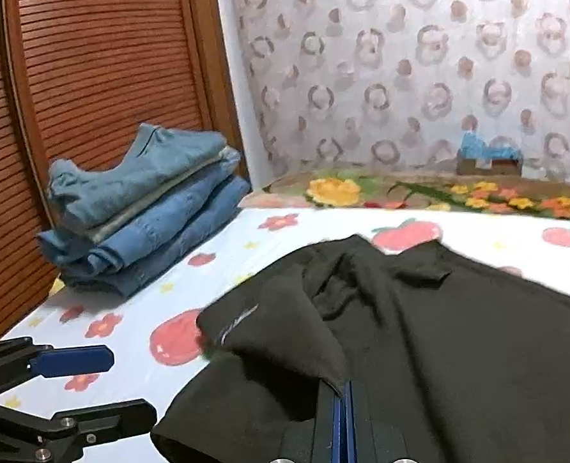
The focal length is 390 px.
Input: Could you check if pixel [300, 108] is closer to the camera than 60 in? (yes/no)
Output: no
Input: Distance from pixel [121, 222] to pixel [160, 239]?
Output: about 2.2 in
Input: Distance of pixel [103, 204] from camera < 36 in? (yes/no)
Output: yes
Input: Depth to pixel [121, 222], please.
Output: about 17.4 in
